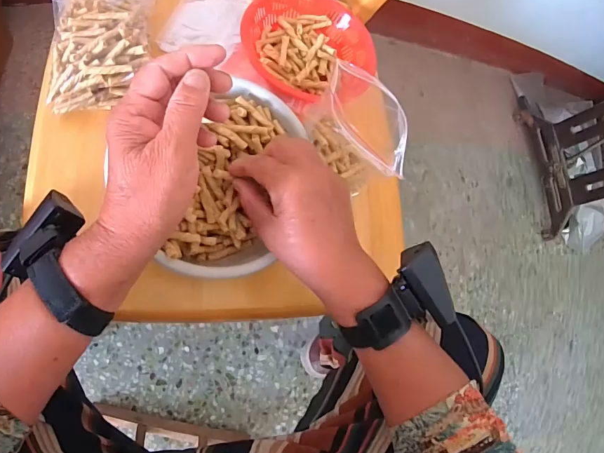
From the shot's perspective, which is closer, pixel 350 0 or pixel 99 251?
pixel 99 251

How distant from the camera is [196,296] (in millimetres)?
411

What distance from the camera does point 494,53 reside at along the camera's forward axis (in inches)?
44.15

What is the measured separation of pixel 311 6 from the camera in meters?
0.493

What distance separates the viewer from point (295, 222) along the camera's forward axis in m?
0.331

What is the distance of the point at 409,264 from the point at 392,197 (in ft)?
0.610

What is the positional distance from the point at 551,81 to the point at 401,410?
4.584ft

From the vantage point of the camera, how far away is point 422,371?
329 millimetres

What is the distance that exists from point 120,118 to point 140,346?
0.631 meters

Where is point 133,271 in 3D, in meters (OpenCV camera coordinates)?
(-0.105, 0.029, 0.255)

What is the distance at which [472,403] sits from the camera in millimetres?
325

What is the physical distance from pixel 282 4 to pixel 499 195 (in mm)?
914

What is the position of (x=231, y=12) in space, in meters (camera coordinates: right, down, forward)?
(-0.082, -0.271, 0.494)

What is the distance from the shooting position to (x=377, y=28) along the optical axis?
1078 millimetres

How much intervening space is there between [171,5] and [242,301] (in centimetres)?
35.6

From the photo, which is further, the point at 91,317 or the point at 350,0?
the point at 350,0

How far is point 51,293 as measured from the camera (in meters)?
0.227

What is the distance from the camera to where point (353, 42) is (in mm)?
503

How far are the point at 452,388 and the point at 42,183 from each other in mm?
426

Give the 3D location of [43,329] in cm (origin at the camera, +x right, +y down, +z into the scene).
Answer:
(-15.6, 6.6, 22.6)
